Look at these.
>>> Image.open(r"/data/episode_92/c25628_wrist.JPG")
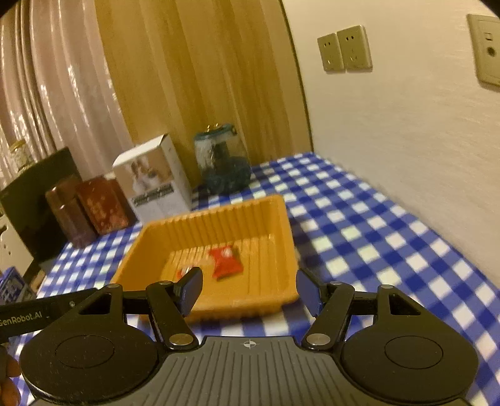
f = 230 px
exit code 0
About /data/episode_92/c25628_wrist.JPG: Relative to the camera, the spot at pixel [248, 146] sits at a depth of 65.4 cm.
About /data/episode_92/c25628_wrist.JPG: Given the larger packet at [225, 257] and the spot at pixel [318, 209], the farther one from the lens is the spot at pixel [318, 209].
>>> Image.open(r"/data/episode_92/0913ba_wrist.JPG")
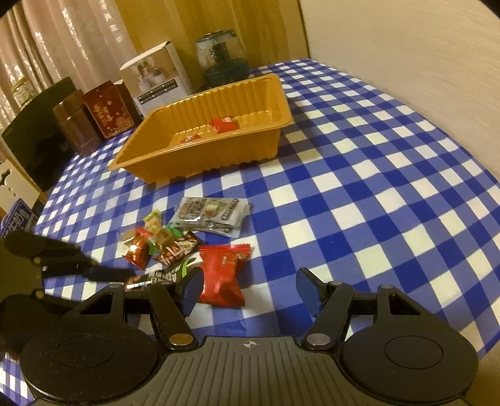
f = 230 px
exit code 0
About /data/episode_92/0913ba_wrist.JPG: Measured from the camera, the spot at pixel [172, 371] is 4.4 cm away.
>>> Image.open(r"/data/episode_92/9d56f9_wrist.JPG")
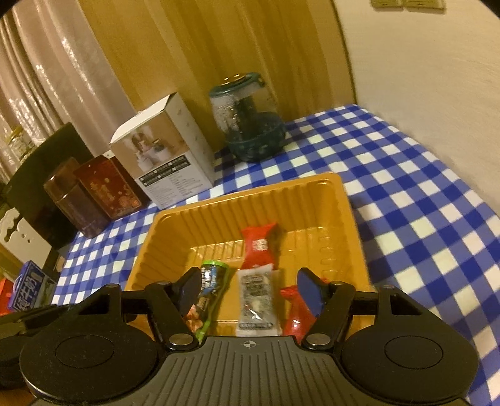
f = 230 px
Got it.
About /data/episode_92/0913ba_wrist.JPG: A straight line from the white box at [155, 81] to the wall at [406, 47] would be 54.5 cm long.
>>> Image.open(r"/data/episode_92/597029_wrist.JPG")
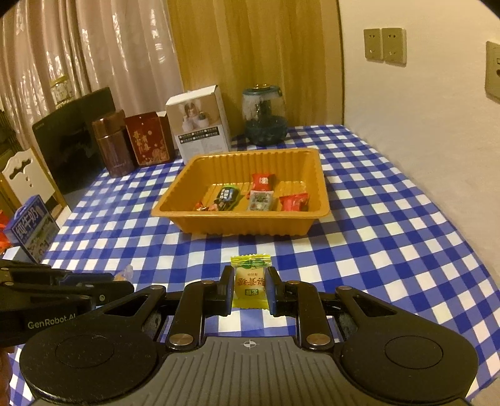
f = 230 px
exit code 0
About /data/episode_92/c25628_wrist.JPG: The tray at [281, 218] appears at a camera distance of 33.2 cm.
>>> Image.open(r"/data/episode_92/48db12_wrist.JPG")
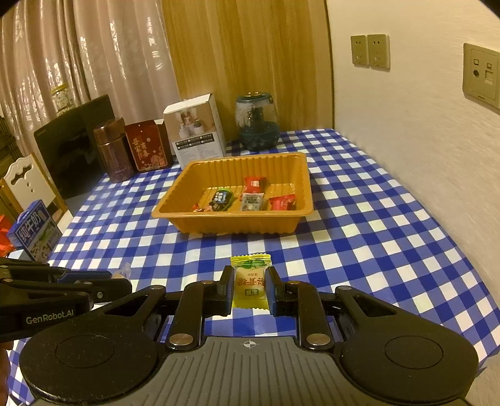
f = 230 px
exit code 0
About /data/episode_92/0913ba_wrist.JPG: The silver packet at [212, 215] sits 24.3 cm from the camera.
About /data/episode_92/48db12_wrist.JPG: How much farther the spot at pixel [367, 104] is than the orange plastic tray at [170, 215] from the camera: 13.8 cm.
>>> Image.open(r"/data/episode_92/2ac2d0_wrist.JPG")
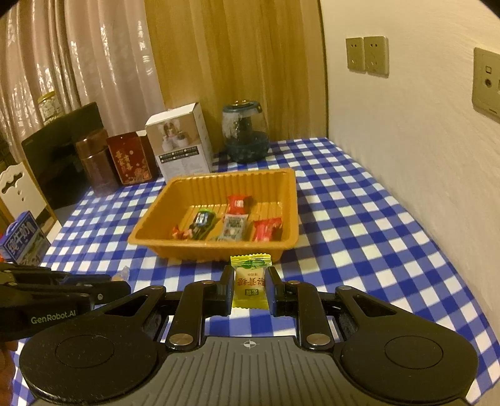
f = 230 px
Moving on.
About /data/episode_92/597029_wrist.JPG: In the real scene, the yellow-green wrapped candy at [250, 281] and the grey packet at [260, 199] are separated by 27.9 cm, point to point.
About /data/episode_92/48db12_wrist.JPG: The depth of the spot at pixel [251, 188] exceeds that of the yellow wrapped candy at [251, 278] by 34.1 cm.
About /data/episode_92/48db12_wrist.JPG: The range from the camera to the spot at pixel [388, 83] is 39.9 cm.
